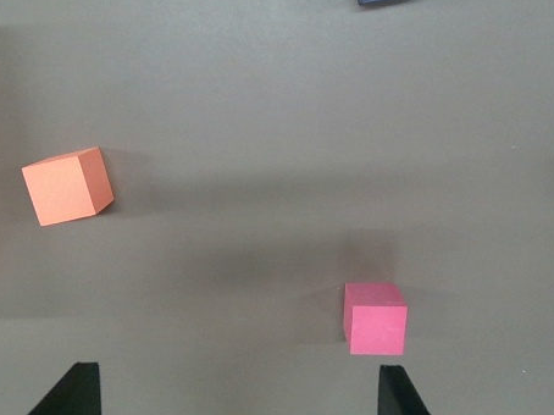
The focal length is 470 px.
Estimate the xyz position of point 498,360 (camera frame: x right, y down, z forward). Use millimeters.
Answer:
(276, 190, 593)

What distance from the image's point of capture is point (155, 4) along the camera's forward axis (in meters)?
0.477

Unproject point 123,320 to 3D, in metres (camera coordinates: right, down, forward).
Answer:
(-0.186, 0.137, 0.575)

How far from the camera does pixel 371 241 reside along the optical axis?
1.801ft

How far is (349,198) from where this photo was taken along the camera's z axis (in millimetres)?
535

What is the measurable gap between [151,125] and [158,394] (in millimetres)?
341

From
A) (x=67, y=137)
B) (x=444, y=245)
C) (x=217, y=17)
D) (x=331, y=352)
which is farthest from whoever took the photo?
(x=331, y=352)

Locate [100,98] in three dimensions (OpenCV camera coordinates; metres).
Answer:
(-0.190, -0.118, 0.503)

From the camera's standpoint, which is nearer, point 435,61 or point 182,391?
point 435,61

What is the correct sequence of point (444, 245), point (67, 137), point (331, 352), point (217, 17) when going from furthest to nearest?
point (331, 352), point (444, 245), point (67, 137), point (217, 17)

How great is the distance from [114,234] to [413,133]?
0.356 m

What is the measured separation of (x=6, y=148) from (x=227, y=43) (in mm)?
272

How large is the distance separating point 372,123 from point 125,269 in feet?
1.082

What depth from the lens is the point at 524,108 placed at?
508 millimetres

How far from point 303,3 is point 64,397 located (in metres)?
0.446

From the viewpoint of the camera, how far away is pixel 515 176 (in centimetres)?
52.9

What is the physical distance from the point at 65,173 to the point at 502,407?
595mm

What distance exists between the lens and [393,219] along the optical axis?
1.778ft

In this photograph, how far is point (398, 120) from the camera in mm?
511

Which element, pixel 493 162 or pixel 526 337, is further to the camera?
pixel 526 337

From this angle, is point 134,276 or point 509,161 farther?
point 134,276

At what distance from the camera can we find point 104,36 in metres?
0.486

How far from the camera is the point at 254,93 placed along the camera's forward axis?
503 mm
